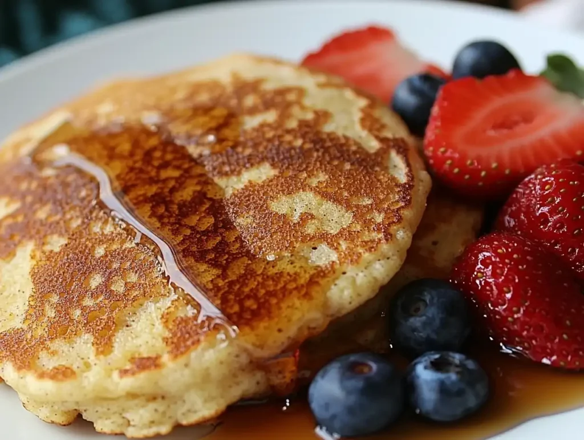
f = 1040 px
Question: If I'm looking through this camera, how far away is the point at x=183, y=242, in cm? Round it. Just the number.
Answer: 18

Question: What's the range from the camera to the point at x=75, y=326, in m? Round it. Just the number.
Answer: 0.18

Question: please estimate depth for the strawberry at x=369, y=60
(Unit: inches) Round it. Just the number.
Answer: 10

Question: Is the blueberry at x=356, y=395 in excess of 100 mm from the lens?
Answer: Yes.

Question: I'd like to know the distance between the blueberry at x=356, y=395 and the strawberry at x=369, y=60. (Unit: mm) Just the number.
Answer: 107

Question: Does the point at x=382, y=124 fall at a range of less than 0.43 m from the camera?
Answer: Yes.

